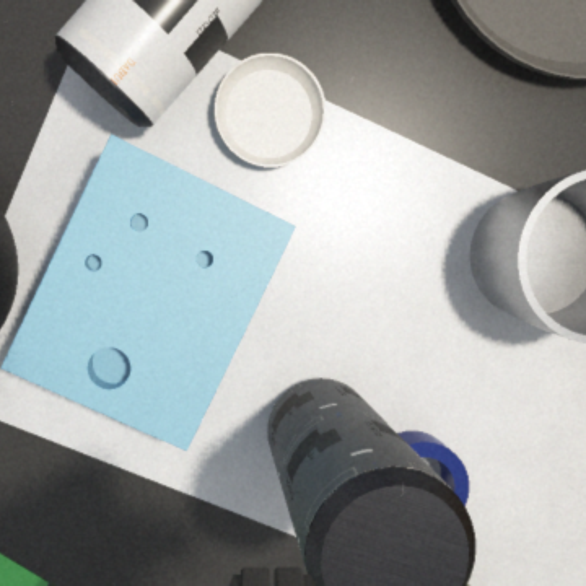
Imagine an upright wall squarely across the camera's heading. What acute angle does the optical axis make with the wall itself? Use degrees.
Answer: Roughly 9°.
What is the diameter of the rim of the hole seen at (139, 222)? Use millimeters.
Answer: Roughly 8 millimetres.
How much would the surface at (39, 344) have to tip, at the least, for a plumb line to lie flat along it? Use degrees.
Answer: Roughly 90°.
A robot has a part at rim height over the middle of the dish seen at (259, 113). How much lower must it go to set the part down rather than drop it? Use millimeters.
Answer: Roughly 9 millimetres.
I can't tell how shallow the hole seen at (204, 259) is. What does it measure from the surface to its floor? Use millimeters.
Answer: Roughly 7 millimetres.
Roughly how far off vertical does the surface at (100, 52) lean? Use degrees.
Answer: Roughly 86°.
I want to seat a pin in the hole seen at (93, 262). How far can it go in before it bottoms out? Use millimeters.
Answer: Roughly 8 millimetres.
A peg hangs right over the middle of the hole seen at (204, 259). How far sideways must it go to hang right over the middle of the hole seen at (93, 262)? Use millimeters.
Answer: Roughly 46 millimetres.
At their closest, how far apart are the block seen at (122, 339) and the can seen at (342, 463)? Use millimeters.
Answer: Roughly 34 millimetres.
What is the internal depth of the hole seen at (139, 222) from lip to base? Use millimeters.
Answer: Roughly 5 millimetres.
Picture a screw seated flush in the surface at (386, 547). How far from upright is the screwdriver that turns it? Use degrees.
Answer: Roughly 0°.
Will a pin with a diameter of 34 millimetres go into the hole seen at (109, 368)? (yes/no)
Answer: No.
